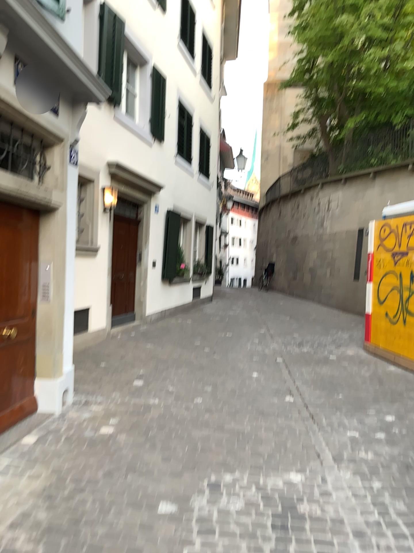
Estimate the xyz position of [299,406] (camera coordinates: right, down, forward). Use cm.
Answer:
(95, 135, 476)

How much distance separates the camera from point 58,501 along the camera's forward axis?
9.05 ft

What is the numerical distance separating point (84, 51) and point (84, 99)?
107cm

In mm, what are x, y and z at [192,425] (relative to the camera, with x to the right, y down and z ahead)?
(-142, 1335, 4090)

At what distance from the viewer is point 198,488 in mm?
3012

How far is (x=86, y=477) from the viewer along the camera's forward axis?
306 centimetres

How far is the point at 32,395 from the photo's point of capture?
161 inches

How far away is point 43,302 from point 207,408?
1.87 m

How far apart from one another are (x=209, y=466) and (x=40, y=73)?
324 centimetres

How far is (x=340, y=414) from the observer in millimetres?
4535

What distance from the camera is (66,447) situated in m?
3.50

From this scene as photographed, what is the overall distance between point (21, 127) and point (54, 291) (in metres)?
1.41

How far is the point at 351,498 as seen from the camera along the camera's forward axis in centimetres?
298

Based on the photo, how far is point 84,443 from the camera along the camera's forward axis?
359 centimetres

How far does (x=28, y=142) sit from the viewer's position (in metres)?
3.72

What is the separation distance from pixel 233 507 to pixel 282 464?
75 centimetres

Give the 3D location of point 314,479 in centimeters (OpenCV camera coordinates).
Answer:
(75, 143, 322)
